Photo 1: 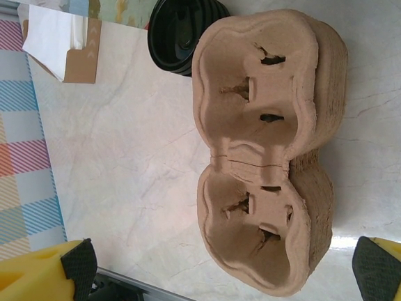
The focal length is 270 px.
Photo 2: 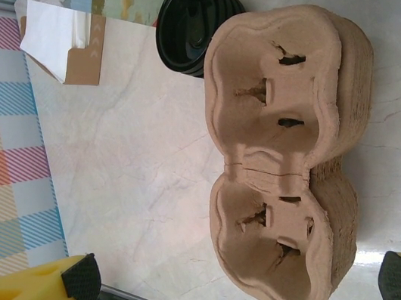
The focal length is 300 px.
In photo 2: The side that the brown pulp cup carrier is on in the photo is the right.
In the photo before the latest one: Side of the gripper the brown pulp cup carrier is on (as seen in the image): right
